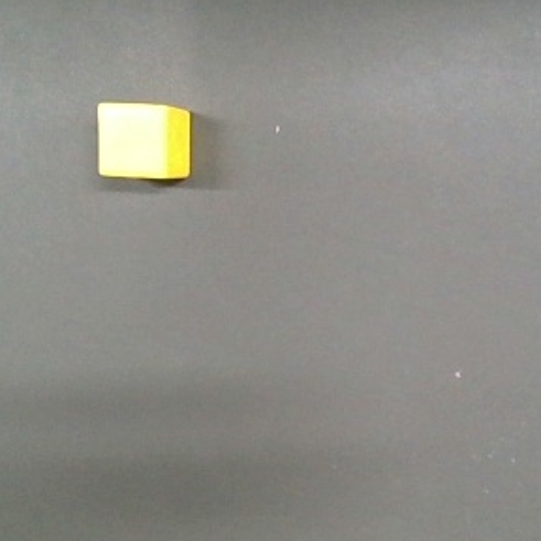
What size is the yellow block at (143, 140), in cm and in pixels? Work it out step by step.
Physical span ≈ 6.3 cm
Edge pixels: (99, 139), (189, 143)
Apparent span = √((189 - 99)² + (143 - 139)²) = 90 px
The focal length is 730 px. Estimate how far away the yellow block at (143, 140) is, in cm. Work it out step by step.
Depth = focal length × physical span / apparent span = 730 × 6.3 / 90 = 51.1 cm
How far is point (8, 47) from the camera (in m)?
0.538
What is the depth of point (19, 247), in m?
0.566
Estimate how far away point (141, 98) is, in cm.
54.2
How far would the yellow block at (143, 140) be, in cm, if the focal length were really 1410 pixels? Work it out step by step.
Depth = focal length × physical span / apparent span = 1410 × 6.3 / 90 = 98.7 cm
